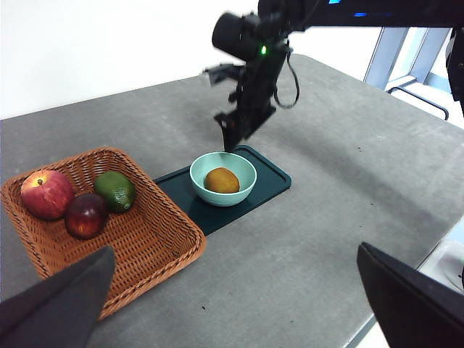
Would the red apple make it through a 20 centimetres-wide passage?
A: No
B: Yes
B
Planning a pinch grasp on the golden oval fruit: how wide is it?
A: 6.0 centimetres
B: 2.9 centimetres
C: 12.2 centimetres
A
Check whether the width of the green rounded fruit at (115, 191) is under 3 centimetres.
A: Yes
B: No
B
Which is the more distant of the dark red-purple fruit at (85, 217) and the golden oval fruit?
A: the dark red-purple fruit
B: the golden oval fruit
B
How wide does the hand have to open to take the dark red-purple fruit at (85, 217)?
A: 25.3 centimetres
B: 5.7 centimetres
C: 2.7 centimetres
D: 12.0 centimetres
B
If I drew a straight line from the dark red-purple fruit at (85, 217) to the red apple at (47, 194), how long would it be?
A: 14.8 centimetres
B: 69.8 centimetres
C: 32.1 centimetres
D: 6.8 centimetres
D
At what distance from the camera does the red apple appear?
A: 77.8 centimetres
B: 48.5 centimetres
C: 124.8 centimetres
B
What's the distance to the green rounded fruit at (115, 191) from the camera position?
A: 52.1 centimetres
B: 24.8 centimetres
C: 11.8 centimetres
A
